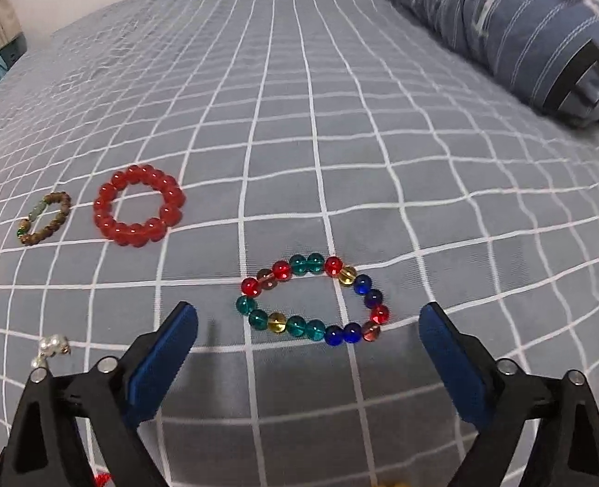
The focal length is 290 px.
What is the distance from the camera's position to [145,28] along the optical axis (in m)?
0.478

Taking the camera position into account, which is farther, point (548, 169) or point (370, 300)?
point (548, 169)

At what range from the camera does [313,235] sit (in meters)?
0.160

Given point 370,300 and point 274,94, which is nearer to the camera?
point 370,300

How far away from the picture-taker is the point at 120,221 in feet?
0.557

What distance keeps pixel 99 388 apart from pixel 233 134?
8.00 inches

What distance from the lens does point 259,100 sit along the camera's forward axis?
9.63 inches

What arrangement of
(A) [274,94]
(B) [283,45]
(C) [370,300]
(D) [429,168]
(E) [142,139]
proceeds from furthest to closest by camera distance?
(B) [283,45]
(A) [274,94]
(E) [142,139]
(D) [429,168]
(C) [370,300]

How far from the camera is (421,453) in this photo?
98 mm

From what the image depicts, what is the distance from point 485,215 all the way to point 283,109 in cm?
18.5

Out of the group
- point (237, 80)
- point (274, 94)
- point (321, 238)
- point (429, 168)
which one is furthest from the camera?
point (237, 80)

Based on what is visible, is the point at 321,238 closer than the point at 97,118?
Yes

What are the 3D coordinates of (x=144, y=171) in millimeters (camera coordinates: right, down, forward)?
(-116, -51, 185)

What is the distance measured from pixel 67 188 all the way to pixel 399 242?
0.897ft

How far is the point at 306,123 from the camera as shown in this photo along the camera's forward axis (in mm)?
218

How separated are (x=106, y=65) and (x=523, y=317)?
682 millimetres

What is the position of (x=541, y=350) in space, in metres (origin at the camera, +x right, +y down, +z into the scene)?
(0.139, 0.065, 0.112)

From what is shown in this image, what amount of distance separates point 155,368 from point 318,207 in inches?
4.99

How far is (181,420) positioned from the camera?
0.110 meters

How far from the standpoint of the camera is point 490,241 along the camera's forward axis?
14.9cm

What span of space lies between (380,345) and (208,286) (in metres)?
0.093

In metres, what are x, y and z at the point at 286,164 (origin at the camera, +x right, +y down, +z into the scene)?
(-0.009, -0.054, 0.190)

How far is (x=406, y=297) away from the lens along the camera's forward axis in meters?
0.139
